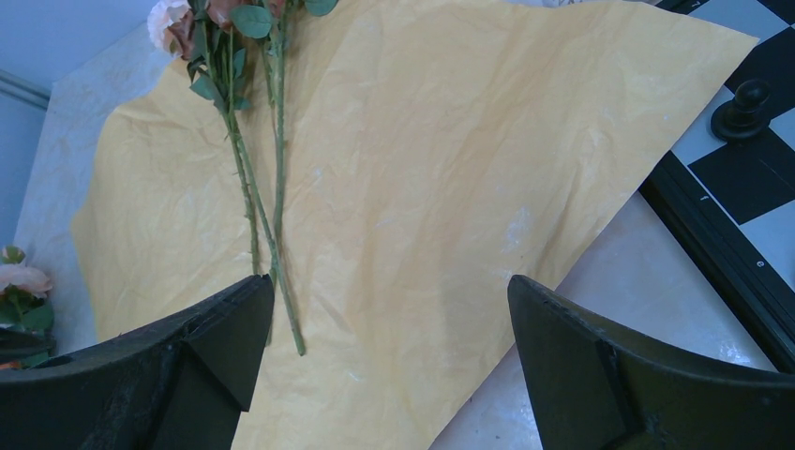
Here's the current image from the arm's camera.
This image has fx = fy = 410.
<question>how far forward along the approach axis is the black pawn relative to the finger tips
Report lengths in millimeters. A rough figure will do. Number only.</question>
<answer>70</answer>
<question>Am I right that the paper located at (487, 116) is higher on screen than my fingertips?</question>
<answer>Yes.</answer>
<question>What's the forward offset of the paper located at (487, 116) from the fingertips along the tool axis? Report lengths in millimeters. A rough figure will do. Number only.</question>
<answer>157</answer>
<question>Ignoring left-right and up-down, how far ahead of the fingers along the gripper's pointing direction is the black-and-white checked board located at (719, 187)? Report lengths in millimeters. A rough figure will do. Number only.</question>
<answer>53</answer>
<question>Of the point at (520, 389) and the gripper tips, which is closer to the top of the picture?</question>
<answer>The gripper tips.</answer>
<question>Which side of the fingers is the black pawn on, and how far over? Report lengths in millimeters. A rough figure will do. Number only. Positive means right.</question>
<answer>+156</answer>
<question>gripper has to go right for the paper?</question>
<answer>Yes.</answer>
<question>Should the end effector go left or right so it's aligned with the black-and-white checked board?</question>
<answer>right</answer>
